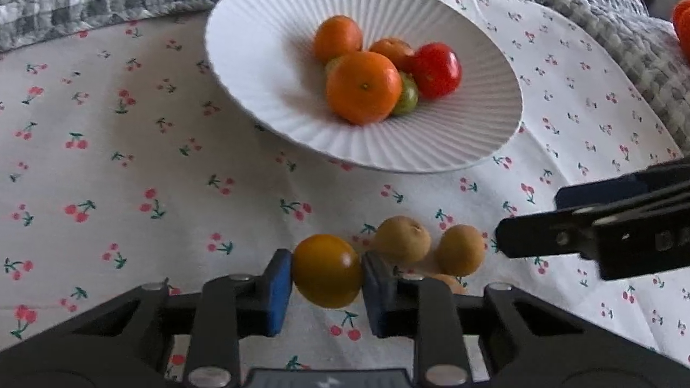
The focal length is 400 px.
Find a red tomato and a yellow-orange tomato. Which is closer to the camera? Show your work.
Red tomato: at (435, 68), depth ~ 24.9 cm
Yellow-orange tomato: at (325, 265), depth ~ 14.0 cm
Compare the depths: 14.0 < 24.9
Closer: yellow-orange tomato
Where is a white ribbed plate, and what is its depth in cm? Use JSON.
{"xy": [265, 22], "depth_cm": 26.7}
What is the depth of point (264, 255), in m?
0.188
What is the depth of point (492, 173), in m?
0.254
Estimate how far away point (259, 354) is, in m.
0.158
